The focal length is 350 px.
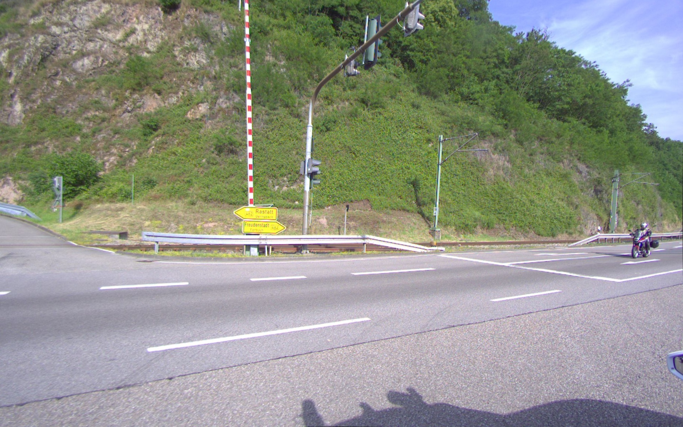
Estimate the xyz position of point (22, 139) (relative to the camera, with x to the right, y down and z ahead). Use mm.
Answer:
(-29722, -6808, 32404)

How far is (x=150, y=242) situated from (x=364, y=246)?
369 inches

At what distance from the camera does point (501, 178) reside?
38531mm

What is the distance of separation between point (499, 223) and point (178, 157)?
28249mm

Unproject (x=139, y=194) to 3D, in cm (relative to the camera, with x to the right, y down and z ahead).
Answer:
(-1436, -146, 2463)

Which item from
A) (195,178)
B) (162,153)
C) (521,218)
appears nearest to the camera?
(195,178)

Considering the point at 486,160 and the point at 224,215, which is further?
the point at 486,160

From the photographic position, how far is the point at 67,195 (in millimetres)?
24668

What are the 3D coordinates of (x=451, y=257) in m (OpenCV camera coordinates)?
(4.15, 1.54, 13.49)

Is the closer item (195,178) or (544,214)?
(195,178)

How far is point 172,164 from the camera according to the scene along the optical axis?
91.5 ft

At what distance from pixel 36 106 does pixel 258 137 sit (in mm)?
23188

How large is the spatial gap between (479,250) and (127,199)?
22303mm

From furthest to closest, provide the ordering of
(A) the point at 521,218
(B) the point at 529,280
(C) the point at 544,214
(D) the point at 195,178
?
(C) the point at 544,214
(A) the point at 521,218
(D) the point at 195,178
(B) the point at 529,280

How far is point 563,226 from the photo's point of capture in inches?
1473

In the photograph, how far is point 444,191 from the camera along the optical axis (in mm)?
32982

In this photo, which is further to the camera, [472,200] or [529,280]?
[472,200]

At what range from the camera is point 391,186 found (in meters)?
30.9

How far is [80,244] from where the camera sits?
42.0ft

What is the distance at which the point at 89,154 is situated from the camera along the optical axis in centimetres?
2541

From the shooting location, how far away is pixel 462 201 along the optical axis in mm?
33146

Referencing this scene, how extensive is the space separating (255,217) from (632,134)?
8679cm

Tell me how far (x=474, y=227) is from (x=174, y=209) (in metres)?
22.9
